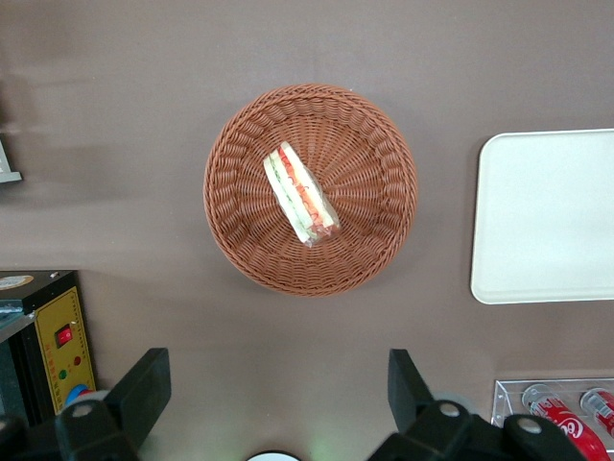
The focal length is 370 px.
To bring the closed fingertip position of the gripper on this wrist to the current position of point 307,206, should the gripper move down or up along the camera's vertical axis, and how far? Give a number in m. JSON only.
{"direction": "up", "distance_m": 0.088}

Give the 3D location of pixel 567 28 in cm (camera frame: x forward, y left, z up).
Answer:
(50.5, -35.1, 28.2)

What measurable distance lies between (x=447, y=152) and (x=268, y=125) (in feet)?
0.870

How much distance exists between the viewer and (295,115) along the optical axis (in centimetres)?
52.6

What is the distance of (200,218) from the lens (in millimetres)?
578

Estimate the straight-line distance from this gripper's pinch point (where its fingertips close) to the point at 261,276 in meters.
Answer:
0.388

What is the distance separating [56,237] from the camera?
0.590m

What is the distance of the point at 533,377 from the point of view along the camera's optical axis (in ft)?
2.098

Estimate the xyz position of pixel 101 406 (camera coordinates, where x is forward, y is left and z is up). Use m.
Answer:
(0.107, 0.060, -0.049)

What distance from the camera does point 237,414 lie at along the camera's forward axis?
667 millimetres

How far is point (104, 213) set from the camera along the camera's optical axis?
580mm

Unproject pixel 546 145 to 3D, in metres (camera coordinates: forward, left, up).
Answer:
(0.542, -0.347, 0.132)

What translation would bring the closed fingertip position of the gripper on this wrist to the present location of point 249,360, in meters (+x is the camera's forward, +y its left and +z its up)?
(0.476, 0.091, -0.163)

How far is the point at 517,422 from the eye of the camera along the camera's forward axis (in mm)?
97

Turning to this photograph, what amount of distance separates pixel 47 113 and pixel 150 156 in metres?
0.158

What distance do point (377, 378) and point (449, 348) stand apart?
133mm

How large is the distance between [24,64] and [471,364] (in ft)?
2.729

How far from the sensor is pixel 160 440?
0.684m

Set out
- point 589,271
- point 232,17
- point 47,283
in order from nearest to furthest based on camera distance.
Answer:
point 232,17 → point 47,283 → point 589,271

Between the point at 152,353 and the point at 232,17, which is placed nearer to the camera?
the point at 152,353

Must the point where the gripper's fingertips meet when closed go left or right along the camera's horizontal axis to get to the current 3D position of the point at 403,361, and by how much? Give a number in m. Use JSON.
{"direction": "right", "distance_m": 0.046}

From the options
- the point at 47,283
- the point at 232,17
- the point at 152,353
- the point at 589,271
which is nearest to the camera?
the point at 152,353

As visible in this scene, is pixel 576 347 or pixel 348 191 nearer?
pixel 348 191

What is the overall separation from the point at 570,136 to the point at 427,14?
0.892 ft

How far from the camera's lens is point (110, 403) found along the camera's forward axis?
0.112 meters

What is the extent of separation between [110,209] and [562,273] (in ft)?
2.366

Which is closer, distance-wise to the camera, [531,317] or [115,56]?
[115,56]
